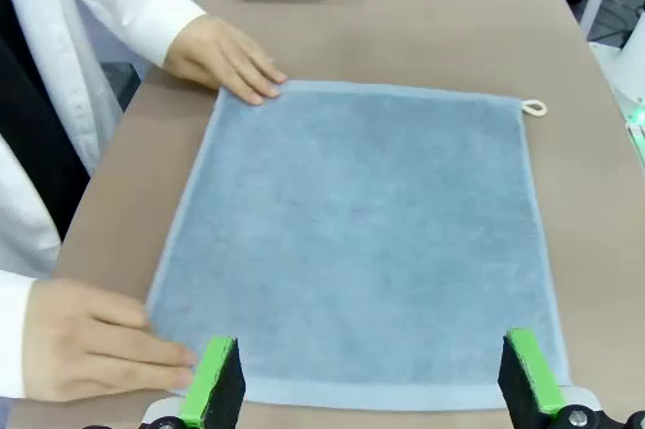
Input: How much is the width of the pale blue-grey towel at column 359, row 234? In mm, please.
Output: 343 mm.
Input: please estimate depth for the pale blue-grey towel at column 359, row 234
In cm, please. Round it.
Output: 41 cm.
